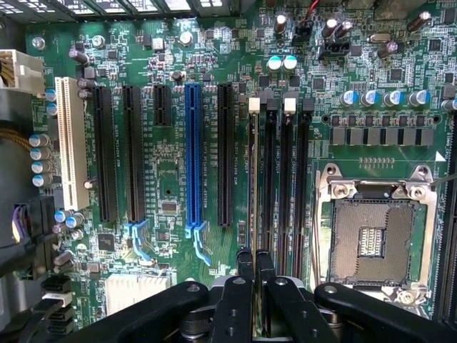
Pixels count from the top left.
1. Say someone nudges the square processor socket straight away from the middle of the picture. Would it slide left or right?
right
2. Sliding the square processor socket straight sideways out of the frame, which way is the longer trip, left or right?
left
